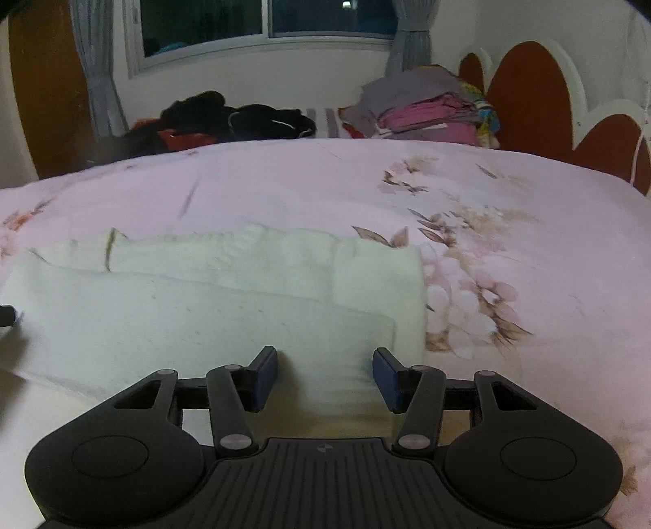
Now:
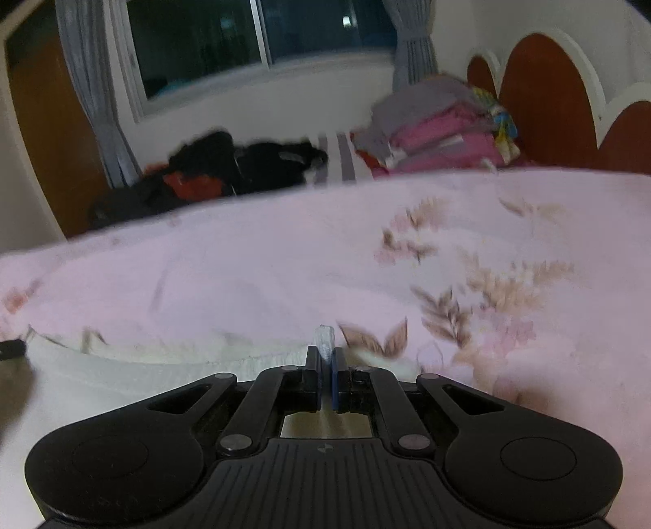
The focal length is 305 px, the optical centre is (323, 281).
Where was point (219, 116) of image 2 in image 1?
[213, 80]
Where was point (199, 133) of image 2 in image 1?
[191, 93]
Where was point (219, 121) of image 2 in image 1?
[213, 85]
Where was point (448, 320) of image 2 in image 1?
[438, 231]
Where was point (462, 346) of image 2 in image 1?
[450, 246]
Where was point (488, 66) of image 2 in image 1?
[480, 64]
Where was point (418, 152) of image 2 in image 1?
[403, 132]
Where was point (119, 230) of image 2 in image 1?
[132, 160]
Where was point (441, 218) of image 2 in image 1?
[431, 170]
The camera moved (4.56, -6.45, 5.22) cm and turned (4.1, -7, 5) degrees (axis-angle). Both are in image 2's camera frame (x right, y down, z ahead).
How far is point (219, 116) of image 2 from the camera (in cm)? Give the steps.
In image 1: (213, 80)
Lens distortion: too large to triangulate
Depth by eye ≈ 152.8 cm
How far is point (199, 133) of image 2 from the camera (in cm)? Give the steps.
In image 1: (191, 93)
Lens distortion: too large to triangulate
Depth by eye ≈ 157.5 cm
